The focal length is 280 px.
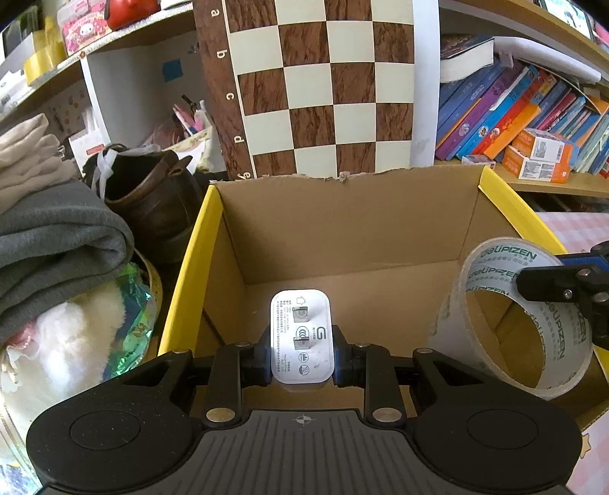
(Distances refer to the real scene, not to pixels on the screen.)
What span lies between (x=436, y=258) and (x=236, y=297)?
0.208 m

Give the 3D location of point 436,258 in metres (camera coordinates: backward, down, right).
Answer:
(-0.282, -0.005, 0.141)

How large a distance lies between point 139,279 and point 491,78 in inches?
20.64

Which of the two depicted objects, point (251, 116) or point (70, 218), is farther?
point (251, 116)

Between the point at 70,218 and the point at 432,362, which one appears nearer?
the point at 432,362

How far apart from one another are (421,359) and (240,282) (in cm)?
20.2

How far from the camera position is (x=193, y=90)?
1.579ft

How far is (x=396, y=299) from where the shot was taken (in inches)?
10.29

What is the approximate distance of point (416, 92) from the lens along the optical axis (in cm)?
24.7

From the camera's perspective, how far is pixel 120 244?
0.560 ft

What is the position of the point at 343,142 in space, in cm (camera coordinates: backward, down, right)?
(-19.6, -8.9, 2.8)

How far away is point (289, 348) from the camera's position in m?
0.117

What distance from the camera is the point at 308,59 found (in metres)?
0.152

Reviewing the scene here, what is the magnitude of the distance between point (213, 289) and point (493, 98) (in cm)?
46.6

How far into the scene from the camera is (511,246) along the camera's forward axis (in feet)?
0.387

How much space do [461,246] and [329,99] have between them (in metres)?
0.203

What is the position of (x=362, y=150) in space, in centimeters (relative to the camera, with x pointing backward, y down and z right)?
(-20.2, -8.6, 4.4)

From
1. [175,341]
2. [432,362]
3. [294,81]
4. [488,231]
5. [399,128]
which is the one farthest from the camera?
[488,231]

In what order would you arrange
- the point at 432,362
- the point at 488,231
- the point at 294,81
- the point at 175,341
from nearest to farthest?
1. the point at 432,362
2. the point at 175,341
3. the point at 294,81
4. the point at 488,231

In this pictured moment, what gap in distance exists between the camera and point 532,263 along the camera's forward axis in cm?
11.7

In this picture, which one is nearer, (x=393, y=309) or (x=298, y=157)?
(x=298, y=157)

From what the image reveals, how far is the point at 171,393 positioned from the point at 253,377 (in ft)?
0.131

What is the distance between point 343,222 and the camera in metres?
0.240
